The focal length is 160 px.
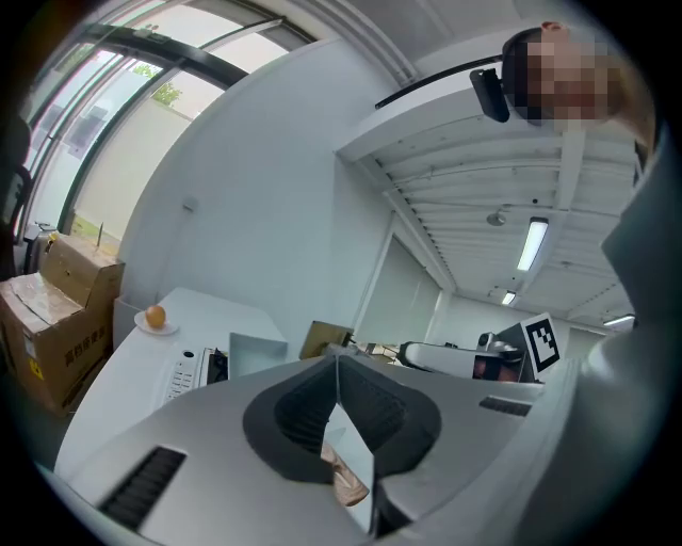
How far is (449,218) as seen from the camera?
200.8 centimetres

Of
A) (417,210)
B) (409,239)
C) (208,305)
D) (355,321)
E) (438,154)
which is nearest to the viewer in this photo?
(208,305)

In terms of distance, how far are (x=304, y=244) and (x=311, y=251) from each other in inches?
3.65

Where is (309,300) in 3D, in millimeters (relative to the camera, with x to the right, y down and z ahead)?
(-295, 256, 1485)

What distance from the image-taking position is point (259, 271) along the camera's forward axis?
117.1 cm

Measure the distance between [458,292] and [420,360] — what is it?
600.3 centimetres

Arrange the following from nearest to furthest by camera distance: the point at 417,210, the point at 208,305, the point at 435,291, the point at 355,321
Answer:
the point at 208,305 < the point at 355,321 < the point at 417,210 < the point at 435,291

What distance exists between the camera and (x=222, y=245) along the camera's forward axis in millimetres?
978

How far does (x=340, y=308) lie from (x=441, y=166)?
187.0 centimetres

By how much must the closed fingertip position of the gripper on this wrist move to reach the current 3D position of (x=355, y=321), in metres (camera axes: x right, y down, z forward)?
(0.166, 0.533, 1.780)

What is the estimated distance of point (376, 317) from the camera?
2.473m

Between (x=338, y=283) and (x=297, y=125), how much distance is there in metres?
1.588

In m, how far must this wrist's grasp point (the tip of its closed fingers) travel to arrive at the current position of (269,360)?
0.335

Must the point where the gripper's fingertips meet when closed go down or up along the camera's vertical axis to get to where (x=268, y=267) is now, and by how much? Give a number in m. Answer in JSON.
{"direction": "up", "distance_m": 0.100}

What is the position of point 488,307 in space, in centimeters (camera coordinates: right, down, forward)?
(460.0, 108.2, 392.4)

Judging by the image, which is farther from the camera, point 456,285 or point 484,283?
point 456,285

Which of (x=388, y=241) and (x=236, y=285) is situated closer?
(x=236, y=285)

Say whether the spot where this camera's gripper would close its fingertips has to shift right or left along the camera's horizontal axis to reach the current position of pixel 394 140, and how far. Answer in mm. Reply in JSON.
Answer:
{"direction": "right", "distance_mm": 431}

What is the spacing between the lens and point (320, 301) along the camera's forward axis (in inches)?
61.47

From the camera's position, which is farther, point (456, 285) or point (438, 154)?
point (456, 285)

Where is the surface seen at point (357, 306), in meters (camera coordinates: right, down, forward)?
(0.199, 0.405, 1.904)

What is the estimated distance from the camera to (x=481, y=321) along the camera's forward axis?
393.2 cm

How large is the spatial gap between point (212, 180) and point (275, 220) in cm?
55.2

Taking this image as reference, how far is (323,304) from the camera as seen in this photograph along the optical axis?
158.7 cm

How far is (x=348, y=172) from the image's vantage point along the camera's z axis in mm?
1549

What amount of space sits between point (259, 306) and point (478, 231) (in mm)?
2939

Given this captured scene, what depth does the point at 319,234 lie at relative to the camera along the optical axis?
1.450m
